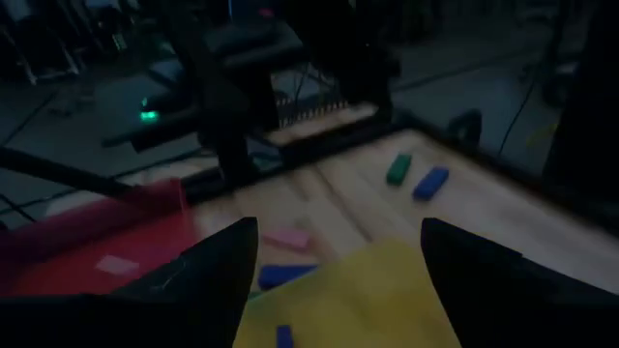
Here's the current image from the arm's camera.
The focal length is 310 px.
<question>What's the camera's distance to the spot at pixel (4, 97)?</question>
<answer>4006 millimeters</answer>
<question>Taking the spot at pixel (267, 170) as the closer one, how much farther is the spot at pixel (173, 124)?</question>
<answer>154 millimeters</answer>
<question>Quick one: depth of the spot at pixel (456, 74)?</question>
<answer>3113 millimeters</answer>
